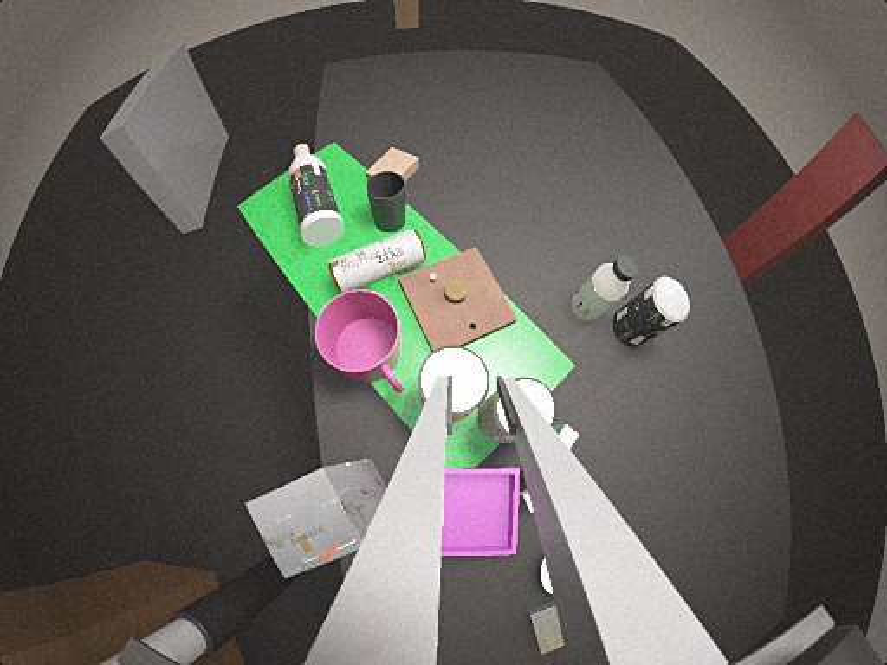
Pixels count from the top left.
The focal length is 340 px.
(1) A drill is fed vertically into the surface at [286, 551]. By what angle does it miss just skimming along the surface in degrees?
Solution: ~90°.
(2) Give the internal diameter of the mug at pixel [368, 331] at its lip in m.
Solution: ~0.095m.
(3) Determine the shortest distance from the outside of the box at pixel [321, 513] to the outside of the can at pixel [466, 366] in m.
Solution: ~0.094m.
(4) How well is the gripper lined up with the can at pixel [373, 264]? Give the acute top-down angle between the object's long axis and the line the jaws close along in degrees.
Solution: ~27°.
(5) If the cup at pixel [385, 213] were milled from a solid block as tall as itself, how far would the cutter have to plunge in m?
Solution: ~0.077m.
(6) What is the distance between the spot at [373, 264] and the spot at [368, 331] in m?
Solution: ~0.092m.
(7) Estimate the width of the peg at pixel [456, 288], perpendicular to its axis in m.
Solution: ~0.033m.
